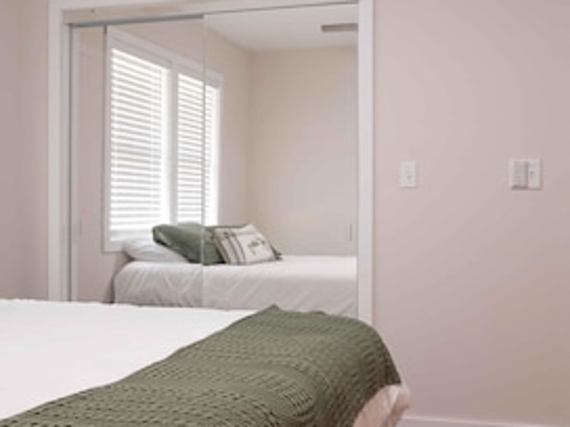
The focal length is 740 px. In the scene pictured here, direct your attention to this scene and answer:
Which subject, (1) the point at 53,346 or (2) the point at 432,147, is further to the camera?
(2) the point at 432,147

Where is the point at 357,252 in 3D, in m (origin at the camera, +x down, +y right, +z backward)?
(0.17, 0.33, -3.34)

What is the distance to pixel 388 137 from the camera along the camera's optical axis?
3.26m

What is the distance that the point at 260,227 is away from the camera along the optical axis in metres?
3.61

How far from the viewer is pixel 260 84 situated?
358 cm

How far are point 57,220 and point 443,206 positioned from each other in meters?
1.94

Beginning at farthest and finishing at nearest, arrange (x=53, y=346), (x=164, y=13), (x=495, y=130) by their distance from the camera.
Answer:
(x=164, y=13)
(x=495, y=130)
(x=53, y=346)

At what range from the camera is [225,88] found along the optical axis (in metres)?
3.62

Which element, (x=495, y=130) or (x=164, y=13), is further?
(x=164, y=13)

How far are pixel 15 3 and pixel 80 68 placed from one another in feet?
1.47

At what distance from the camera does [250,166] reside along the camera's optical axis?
3618mm

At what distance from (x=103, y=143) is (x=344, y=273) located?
1423 mm

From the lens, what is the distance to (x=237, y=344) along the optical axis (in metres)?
2.00

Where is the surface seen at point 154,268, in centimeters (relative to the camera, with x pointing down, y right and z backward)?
(28, -66, -378)

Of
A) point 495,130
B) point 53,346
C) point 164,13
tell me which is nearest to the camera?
point 53,346

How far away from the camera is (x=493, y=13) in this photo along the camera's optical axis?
122 inches

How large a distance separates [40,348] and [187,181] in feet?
5.74

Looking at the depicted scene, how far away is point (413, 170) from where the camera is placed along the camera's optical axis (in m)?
3.22

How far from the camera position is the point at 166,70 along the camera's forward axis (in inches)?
147

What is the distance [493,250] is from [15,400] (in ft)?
7.07

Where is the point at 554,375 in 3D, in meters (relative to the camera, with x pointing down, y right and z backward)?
(0.68, 1.12, -3.06)

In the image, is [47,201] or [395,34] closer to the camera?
[395,34]

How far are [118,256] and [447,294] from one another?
1682 mm
